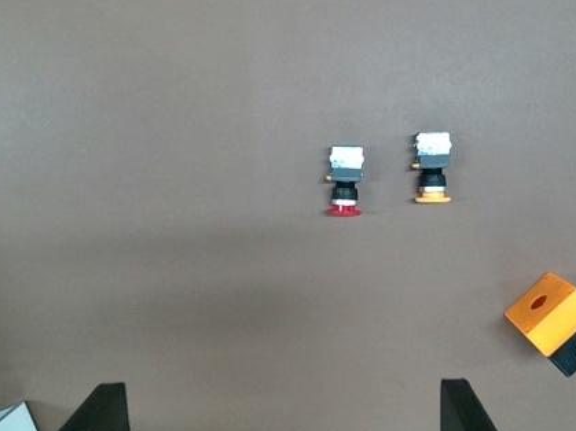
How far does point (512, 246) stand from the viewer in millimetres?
592

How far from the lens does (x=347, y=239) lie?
24.03 inches

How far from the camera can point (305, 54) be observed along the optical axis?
58.6 cm

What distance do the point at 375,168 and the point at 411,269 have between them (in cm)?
12.4

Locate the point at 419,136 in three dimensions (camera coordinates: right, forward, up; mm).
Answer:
(142, 564, 85)

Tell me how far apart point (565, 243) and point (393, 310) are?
0.21 m

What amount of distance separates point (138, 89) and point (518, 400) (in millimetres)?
571

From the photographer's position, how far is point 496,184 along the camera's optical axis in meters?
0.58

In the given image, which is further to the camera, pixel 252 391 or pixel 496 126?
pixel 252 391

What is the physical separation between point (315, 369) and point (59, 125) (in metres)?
0.41

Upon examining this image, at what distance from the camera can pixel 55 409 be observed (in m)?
0.68

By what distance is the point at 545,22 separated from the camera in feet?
1.82

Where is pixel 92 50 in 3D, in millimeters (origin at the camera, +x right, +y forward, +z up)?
(-221, 610, 189)

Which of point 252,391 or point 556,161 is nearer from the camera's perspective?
point 556,161

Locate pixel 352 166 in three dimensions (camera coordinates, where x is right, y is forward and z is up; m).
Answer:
(0.070, 0.571, 0.053)

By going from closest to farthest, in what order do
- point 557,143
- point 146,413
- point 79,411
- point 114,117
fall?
point 79,411
point 557,143
point 114,117
point 146,413

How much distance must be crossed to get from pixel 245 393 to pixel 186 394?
72 millimetres

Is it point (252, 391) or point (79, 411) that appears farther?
point (252, 391)

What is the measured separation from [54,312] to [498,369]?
1.745ft

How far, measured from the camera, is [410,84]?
579mm

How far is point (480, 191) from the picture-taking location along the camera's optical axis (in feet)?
1.93

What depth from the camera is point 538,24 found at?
0.56m

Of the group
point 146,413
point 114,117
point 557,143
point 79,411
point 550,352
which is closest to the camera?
point 79,411
